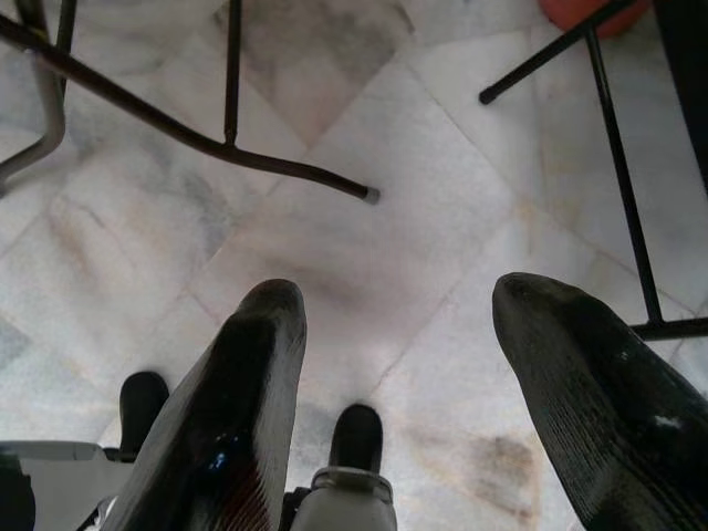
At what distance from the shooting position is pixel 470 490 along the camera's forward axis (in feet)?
2.04

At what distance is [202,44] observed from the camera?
0.81 metres

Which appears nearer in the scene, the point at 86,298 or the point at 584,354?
the point at 584,354

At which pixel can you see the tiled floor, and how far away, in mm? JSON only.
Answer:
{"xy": [365, 245], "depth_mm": 698}

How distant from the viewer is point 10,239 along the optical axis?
2.339 ft

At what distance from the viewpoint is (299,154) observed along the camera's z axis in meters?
0.74

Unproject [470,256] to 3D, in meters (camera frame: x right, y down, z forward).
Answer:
(0.182, -0.014, 0.691)

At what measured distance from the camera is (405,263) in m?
0.69

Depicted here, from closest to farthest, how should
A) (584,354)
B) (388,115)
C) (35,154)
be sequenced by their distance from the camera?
1. (584,354)
2. (35,154)
3. (388,115)

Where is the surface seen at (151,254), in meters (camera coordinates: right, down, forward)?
(-0.319, -0.017, 0.701)

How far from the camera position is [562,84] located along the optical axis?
76.7cm

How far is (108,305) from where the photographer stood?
26.96 inches

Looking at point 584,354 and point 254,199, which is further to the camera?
point 254,199

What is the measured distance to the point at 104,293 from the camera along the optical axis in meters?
0.69

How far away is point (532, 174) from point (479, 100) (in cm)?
15.8

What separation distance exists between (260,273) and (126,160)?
0.996 feet

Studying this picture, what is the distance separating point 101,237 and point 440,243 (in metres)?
0.54

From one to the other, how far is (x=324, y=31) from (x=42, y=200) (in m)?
0.56
